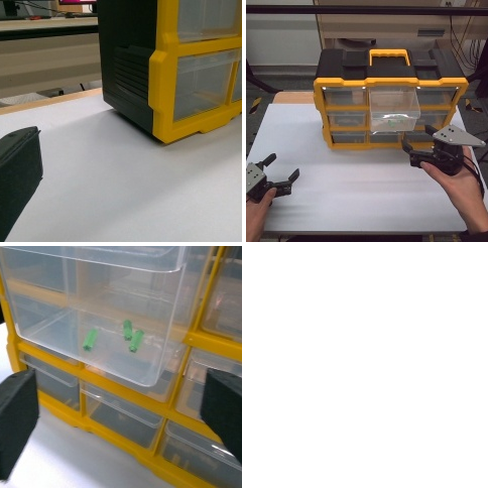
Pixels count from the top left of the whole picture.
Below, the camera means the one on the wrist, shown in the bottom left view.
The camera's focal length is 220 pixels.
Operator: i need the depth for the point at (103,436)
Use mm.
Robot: 325mm, roughly.
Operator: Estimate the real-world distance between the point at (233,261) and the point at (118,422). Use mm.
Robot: It comes to 230mm.
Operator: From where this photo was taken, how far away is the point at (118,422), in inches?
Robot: The point at (118,422) sits about 12.2in away.
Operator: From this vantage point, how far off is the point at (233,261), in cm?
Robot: It's roughly 15.6cm from the lens.
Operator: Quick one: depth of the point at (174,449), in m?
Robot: Around 0.279m.
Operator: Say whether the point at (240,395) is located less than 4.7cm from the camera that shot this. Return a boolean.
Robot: False
